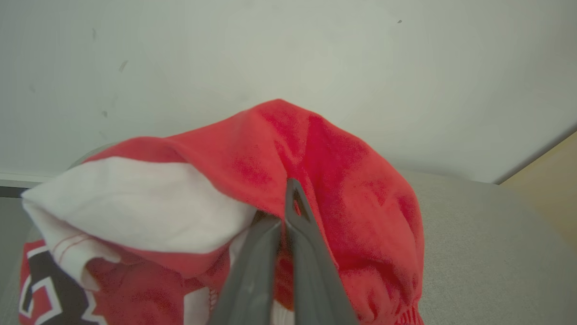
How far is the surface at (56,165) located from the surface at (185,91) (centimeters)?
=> About 29.9 cm apart.
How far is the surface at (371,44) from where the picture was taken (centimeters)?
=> It's about 33.9 cm away.
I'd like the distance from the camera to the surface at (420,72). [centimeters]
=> It's roughly 37.6 cm from the lens.
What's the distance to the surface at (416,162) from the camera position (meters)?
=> Depth: 0.538 m.
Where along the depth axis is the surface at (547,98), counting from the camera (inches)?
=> Roughly 17.6 in from the viewpoint.
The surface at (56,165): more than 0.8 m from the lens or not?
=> no
